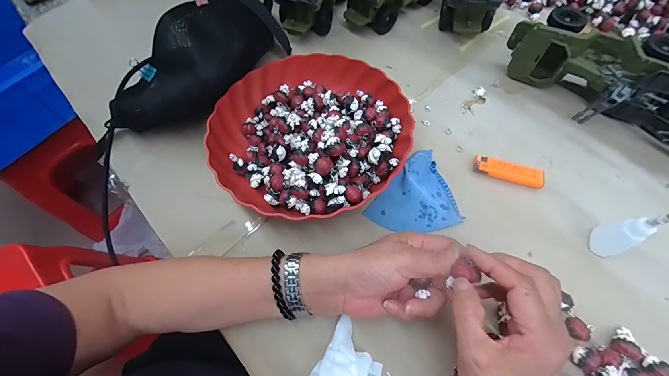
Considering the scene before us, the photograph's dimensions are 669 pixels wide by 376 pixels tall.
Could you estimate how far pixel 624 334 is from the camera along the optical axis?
11.23 inches

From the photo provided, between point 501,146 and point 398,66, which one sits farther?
point 398,66

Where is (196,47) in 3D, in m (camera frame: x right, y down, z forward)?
(-0.169, -0.172, 0.368)

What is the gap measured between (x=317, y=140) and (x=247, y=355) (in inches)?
9.20

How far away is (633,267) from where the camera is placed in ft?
1.067

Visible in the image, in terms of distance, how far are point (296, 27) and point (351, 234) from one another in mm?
335

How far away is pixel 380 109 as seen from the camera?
0.394 m

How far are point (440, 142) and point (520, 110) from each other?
13.7 centimetres

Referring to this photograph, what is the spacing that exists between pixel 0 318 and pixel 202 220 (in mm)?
178

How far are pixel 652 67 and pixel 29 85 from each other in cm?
106.0

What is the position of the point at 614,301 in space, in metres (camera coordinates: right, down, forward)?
(0.288, 0.117, 0.310)

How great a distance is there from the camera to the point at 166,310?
27.9cm

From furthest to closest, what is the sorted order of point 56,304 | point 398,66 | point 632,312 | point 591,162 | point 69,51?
point 69,51, point 398,66, point 591,162, point 632,312, point 56,304

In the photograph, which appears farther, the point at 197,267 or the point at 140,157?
the point at 140,157

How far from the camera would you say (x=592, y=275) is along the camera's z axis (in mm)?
323

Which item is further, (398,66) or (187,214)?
(398,66)

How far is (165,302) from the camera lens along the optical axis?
27.8cm

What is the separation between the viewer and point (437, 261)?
0.872 ft

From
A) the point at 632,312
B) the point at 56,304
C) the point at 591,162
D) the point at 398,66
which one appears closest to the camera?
the point at 56,304

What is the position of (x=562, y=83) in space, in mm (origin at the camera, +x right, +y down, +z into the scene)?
(339, -155, 447)

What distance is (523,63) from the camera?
41.9 centimetres

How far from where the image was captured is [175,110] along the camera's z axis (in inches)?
15.70

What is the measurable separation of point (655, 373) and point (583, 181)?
7.99 inches
